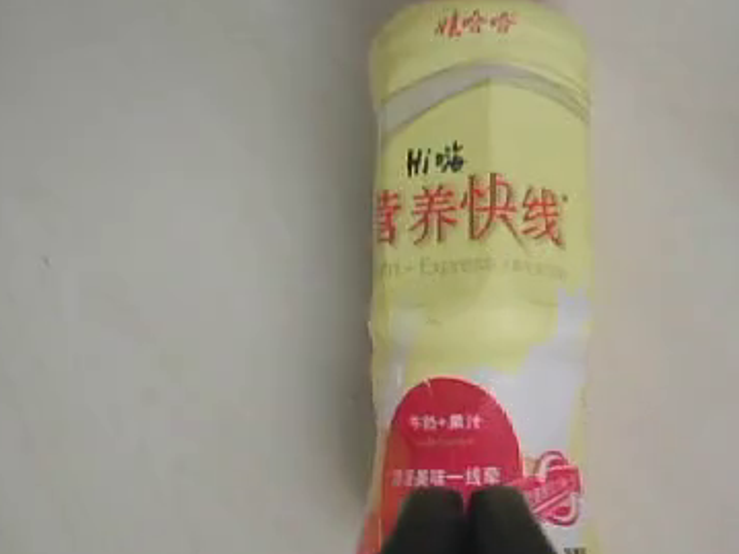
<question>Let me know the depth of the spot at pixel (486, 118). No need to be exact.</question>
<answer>About 25 cm from the camera.</answer>
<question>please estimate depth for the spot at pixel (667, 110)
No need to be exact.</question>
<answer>The spot at pixel (667, 110) sits about 30 cm away.</answer>
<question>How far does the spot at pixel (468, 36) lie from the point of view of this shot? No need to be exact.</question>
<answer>The depth is 26 cm.</answer>
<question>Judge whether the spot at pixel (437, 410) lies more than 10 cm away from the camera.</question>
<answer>Yep.</answer>
